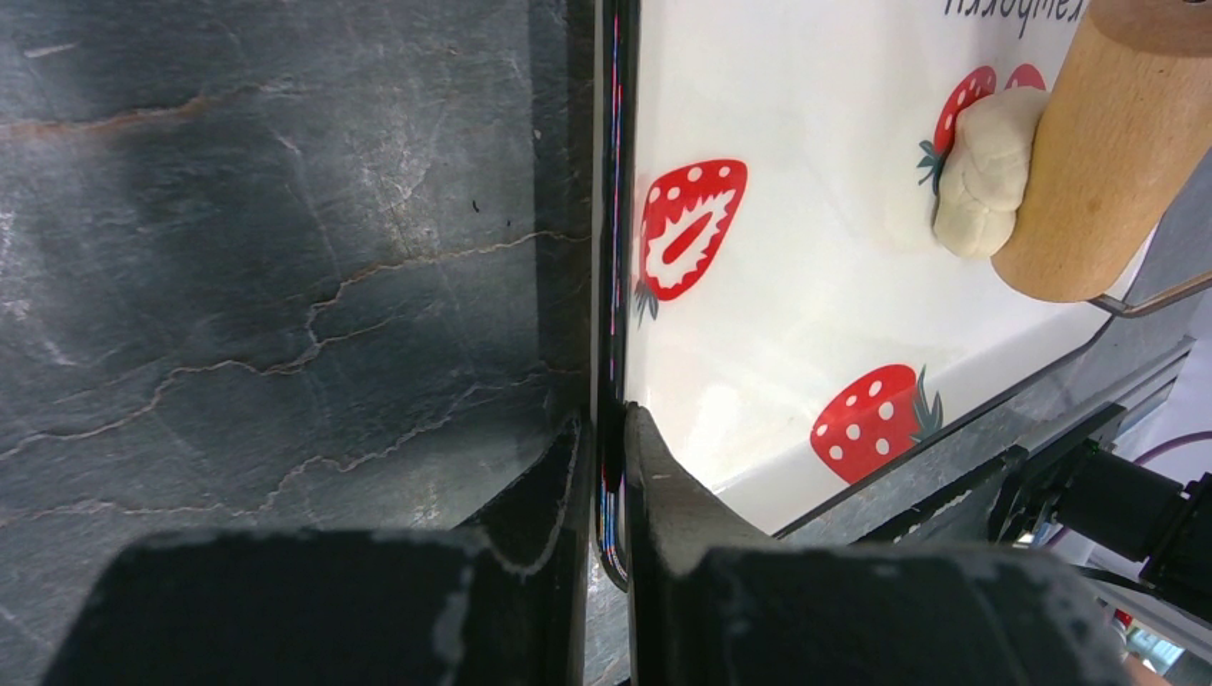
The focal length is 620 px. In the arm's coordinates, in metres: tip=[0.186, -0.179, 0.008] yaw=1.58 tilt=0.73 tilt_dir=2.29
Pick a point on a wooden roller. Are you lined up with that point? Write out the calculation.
Wooden roller: at (1125, 125)
Spot straight below the gripper: (607, 422)
Offset right in the picture ~ 0.138 m
Offset up in the picture ~ 0.065 m
Picture right, in the arm's axes = (cos(yaw), sin(yaw)) = (cos(1.58), sin(1.58)) = (-0.009, 1.000)
Picture up, in the arm's axes = (-sin(yaw), cos(yaw)) = (-1.000, -0.009)
Move = offset right * picture right + offset up * picture up = 0.138 * (-0.009, 1.000) + 0.065 * (-1.000, -0.009) = (-0.066, 0.137) m
New position = tip + move = (0.186, -0.179) + (-0.066, 0.137) = (0.120, -0.042) m
Distance to move = sqrt((-0.066)**2 + 0.137**2) = 0.152 m
Lined up (within 0.02 m)? 0.152 >= 0.02, so no
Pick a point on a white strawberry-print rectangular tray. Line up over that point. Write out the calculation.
White strawberry-print rectangular tray: at (822, 336)
Spot straight below the gripper: (607, 422)
Offset right in the picture ~ 0.087 m
Offset up in the picture ~ -0.001 m
Picture right, in the arm's axes = (cos(yaw), sin(yaw)) = (cos(1.58), sin(1.58)) = (-0.009, 1.000)
Picture up, in the arm's axes = (-sin(yaw), cos(yaw)) = (-1.000, -0.009)
Move = offset right * picture right + offset up * picture up = 0.087 * (-0.009, 1.000) + (-0.001) * (-1.000, -0.009) = (0.000, 0.087) m
New position = tip + move = (0.186, -0.179) + (0.000, 0.087) = (0.186, -0.092) m
Distance to move = sqrt(0.000**2 + 0.087**2) = 0.087 m
Lined up before moving (within 0.02 m)? 0.087 >= 0.02, so no
